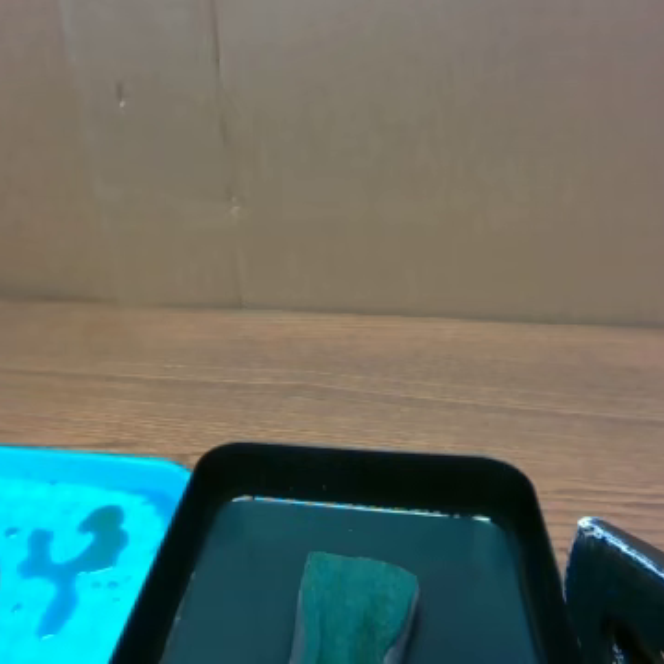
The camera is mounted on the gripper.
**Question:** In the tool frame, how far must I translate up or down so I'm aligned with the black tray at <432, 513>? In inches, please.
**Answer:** 6.8 inches down

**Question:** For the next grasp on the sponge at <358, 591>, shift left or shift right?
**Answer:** Right

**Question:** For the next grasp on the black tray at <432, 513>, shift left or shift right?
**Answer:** Right

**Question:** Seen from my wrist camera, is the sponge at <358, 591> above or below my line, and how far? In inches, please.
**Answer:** 6.8 inches down

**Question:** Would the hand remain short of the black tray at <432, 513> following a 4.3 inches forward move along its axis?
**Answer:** Yep

